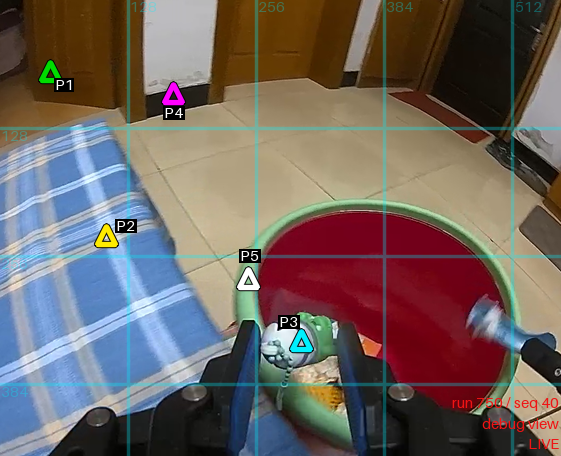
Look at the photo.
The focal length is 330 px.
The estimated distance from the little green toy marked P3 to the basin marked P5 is 12.3 cm.
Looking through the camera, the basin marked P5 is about 23.0 cm away.
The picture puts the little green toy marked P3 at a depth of 11.1 cm.
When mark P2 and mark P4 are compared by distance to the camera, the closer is mark P2.
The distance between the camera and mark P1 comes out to 145.7 cm.
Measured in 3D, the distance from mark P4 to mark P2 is 148.8 cm.
